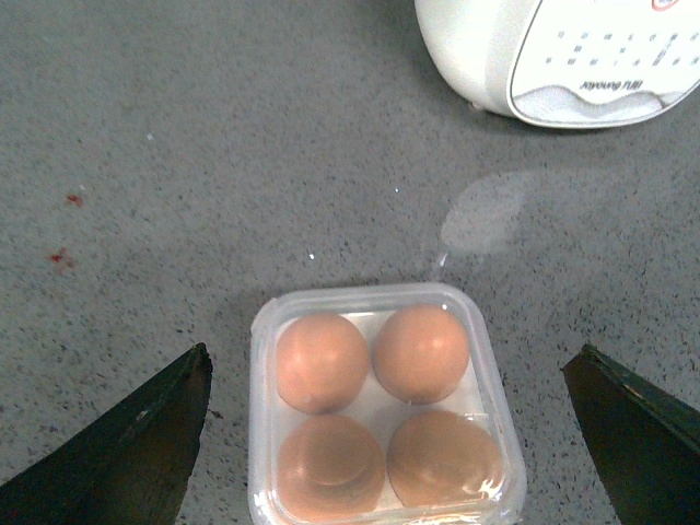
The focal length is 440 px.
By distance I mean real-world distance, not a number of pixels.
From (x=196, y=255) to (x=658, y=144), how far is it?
0.361 m

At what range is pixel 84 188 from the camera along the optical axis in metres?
0.279

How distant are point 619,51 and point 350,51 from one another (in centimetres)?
21.4

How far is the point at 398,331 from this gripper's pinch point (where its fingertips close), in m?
0.076

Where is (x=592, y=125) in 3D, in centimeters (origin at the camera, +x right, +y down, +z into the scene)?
(17.8, -10.6, 31.7)

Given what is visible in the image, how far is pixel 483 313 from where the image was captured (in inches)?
9.86

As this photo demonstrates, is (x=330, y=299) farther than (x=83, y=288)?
No

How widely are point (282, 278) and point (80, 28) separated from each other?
321mm

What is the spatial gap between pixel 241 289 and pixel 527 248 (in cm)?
18.0

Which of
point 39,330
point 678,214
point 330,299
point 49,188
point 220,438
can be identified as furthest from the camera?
point 678,214

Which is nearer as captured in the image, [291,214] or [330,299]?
[330,299]

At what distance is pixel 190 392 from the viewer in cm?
8.8

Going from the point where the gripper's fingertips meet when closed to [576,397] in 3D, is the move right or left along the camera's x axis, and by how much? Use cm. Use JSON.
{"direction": "right", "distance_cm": 4.3}

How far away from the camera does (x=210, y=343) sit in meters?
0.227

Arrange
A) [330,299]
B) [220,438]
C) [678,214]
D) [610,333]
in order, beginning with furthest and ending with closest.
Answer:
[678,214] > [610,333] > [220,438] > [330,299]

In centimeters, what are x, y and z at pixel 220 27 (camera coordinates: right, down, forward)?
(-11.8, -22.1, 39.6)

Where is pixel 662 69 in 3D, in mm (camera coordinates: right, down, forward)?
(205, -131, 284)

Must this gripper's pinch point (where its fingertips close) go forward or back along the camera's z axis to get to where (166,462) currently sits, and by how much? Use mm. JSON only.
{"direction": "back", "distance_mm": 21}

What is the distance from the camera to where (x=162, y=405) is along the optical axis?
0.078 meters

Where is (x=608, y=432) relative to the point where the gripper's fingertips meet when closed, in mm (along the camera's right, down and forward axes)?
(43, 12, -15)

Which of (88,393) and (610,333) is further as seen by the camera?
(610,333)

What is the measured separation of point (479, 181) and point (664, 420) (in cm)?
25.4

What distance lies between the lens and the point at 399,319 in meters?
0.178

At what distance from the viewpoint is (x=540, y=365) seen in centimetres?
23.5

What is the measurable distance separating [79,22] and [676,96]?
0.490m

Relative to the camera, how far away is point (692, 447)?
6.9 cm

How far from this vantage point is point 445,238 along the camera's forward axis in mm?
277
